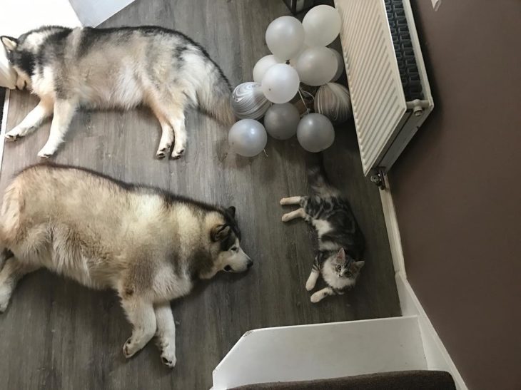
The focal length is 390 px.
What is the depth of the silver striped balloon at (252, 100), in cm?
236.0
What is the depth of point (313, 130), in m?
2.25
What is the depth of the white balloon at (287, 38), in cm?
228.3
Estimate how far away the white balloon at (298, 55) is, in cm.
239.6
